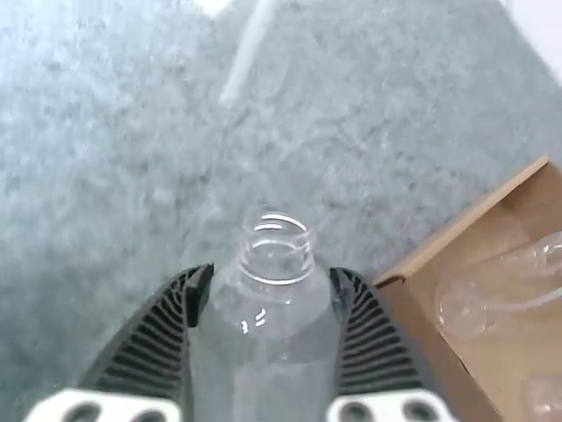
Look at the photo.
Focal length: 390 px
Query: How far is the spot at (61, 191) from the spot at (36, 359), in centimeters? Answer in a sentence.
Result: The spot at (36, 359) lies at a distance from the spot at (61, 191) of about 8.3 centimeters.
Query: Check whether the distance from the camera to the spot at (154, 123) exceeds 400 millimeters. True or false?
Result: False
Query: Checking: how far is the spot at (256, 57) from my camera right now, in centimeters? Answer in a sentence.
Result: From where the picture was taken, the spot at (256, 57) is about 27.5 centimeters away.
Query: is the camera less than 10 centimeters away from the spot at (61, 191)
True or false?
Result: False
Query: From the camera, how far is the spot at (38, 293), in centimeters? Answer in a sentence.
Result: The z-distance from the camera to the spot at (38, 293) is 19.0 centimeters.
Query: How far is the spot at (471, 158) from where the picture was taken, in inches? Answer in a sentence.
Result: Relative to the camera, the spot at (471, 158) sits at a depth of 11.7 inches.
